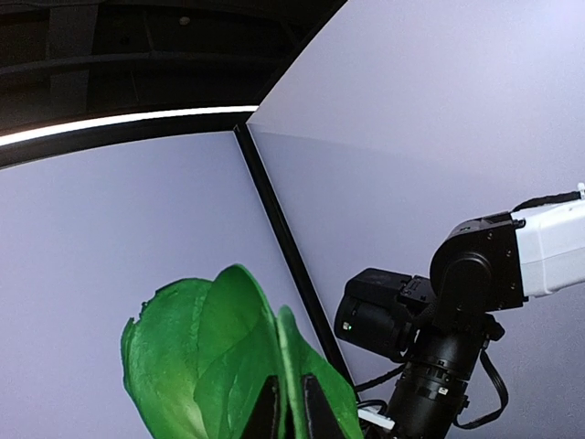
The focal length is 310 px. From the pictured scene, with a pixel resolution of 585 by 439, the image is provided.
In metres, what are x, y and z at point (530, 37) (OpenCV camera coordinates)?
(0.357, -0.265, 0.303)

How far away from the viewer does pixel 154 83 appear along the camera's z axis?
2.182m

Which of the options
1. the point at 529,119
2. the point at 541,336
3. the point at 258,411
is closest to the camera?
the point at 258,411

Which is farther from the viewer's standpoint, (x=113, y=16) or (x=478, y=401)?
(x=113, y=16)

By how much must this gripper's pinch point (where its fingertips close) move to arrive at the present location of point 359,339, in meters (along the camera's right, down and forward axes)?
(0.060, 0.046, 0.153)

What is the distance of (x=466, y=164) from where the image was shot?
44.0 cm

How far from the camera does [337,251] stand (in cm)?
71.3

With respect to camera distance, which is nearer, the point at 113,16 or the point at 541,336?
the point at 541,336

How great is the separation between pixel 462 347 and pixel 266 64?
8.715ft

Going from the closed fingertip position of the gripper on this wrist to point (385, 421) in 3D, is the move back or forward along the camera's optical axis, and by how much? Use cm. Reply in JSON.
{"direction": "forward", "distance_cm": 9.3}

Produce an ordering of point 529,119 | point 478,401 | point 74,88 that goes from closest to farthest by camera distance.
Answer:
point 529,119
point 478,401
point 74,88

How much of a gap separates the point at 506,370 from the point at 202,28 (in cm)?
275.6

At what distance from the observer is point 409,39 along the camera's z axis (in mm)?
453

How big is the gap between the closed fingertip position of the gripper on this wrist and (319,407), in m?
0.024

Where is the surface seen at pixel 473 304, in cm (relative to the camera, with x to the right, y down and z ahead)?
(12.1, 5.3, 17.0)

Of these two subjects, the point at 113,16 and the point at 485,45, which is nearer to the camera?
the point at 485,45

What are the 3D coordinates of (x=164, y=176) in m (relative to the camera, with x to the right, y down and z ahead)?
(-0.290, -0.107, 0.713)

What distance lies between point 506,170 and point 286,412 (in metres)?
0.480

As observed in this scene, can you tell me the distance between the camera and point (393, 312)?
0.233 meters

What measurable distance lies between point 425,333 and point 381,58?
48.4 cm

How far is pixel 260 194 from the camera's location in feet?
2.739

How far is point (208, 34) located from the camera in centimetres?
219.7

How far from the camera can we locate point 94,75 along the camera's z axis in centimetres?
188.0

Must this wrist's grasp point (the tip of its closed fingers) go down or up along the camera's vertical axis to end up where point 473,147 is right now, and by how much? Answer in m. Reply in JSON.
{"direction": "up", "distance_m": 0.168}

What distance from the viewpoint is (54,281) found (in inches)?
19.80

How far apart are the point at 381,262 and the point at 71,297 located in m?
0.638

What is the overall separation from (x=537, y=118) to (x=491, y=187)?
13.3cm
